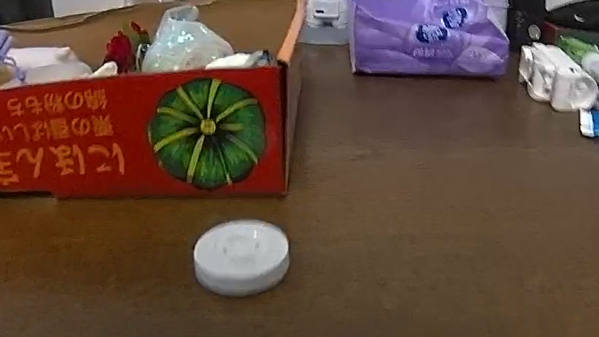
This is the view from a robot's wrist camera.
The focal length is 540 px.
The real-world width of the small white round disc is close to 1.6 inches.
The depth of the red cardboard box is 10.6 inches.
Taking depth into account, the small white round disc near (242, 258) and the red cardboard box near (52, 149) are 5.0 inches apart.
